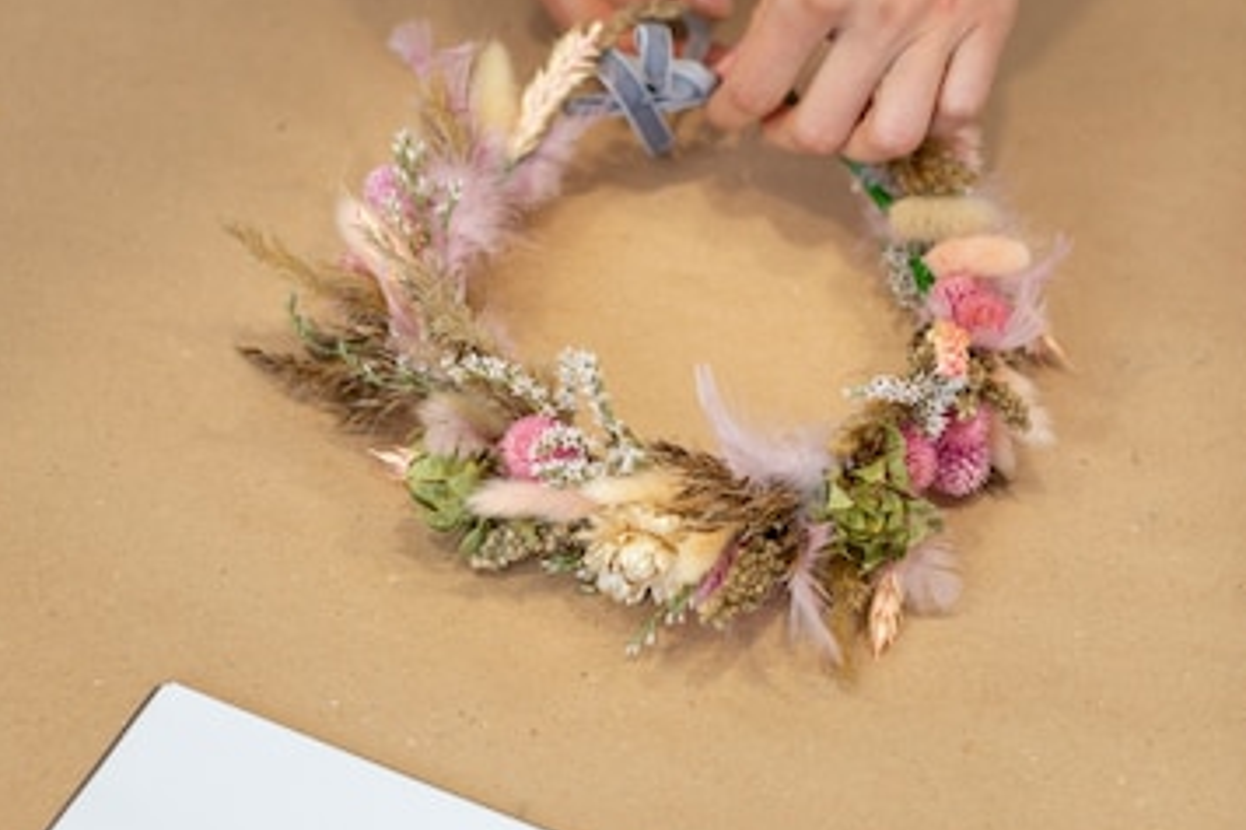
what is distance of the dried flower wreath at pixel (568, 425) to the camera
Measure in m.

1.118 m

